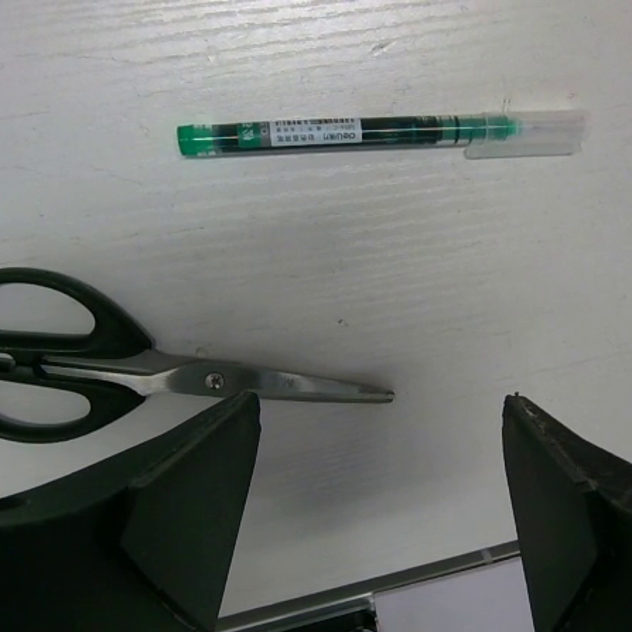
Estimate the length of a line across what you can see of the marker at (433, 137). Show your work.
Actual size: about 14.4 cm
Edges: (179, 145), (583, 133)
Size in the image = sqrt((583 - 179)^2 + (145 - 133)^2) = 404 px
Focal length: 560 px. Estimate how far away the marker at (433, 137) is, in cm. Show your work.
Distance from the camera = focal length * actual size / size in the image = 560 * 14.4 / 404 = 20.0 cm
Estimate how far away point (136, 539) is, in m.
0.083
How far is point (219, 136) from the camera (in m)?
0.178
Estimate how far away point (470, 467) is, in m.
0.257
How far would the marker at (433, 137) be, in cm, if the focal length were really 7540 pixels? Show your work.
Distance from the camera = focal length * actual size / size in the image = 7540 * 14.4 / 404 = 268.8 cm
